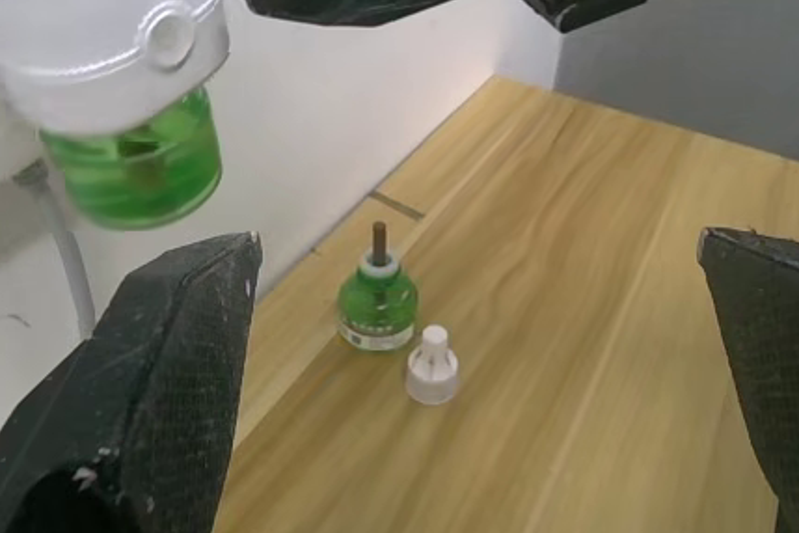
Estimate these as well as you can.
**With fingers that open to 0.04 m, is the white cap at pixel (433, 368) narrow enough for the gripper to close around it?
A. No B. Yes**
B.

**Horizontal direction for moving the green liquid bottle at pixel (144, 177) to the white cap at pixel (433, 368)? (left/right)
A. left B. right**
B.

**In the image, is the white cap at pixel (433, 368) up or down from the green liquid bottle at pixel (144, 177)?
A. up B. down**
B.

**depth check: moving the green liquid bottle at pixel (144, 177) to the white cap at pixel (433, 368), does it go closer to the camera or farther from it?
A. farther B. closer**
A.

